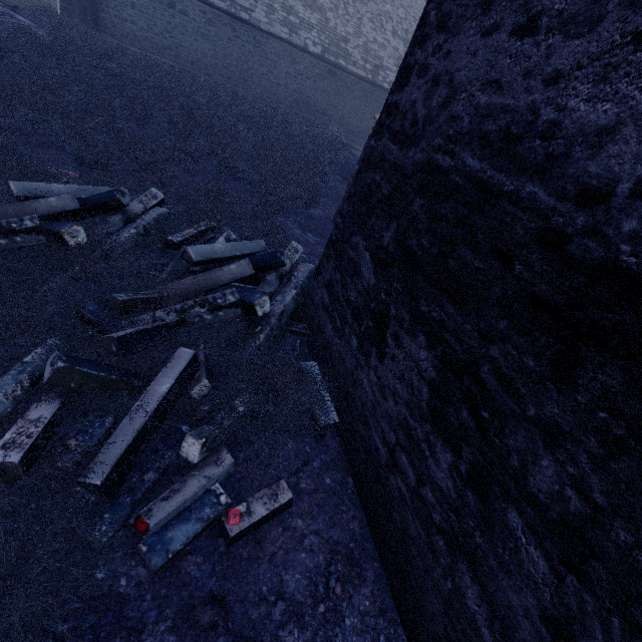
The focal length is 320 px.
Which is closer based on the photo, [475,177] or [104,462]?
[475,177]

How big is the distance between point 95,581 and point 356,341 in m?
2.27

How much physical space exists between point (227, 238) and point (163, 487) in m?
3.11

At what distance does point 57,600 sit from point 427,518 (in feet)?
6.39

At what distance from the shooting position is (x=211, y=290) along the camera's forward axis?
3402 mm

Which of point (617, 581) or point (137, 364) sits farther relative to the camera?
point (137, 364)

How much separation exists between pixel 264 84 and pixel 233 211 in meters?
17.4

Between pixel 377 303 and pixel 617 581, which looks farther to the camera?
pixel 377 303

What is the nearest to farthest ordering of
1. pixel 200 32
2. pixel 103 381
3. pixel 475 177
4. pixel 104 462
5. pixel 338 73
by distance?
1. pixel 475 177
2. pixel 104 462
3. pixel 103 381
4. pixel 200 32
5. pixel 338 73

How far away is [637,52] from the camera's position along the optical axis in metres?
1.22

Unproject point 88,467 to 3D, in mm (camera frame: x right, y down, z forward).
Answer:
(-1330, 841, 1838)

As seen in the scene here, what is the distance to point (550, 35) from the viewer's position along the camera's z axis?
60.4 inches

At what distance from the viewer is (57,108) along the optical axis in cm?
552

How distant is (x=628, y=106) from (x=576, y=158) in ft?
0.69

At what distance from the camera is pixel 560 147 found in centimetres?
144

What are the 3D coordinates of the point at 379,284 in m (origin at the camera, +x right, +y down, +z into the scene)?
(0.48, -0.30, 2.61)

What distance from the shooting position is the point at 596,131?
1.32 metres

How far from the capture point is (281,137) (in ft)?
36.3

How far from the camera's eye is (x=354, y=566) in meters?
2.32

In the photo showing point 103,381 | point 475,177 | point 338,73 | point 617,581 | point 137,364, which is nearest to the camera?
point 617,581

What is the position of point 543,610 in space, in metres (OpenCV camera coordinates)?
(0.96, 1.25, 1.38)

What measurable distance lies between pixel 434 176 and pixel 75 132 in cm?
639

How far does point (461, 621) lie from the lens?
174cm
